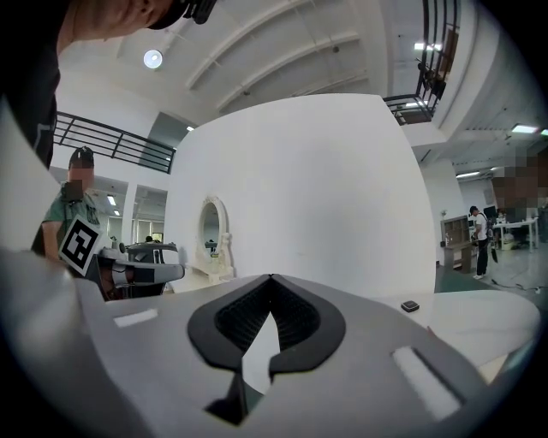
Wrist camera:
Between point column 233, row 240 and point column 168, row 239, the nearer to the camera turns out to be point column 233, row 240.
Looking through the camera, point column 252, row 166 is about 43.9 inches away.
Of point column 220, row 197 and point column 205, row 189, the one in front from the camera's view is point column 220, row 197.
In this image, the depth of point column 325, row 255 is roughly 27.7 inches.
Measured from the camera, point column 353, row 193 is 26.0 inches away.
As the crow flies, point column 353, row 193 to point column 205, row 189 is 62.9 inches.
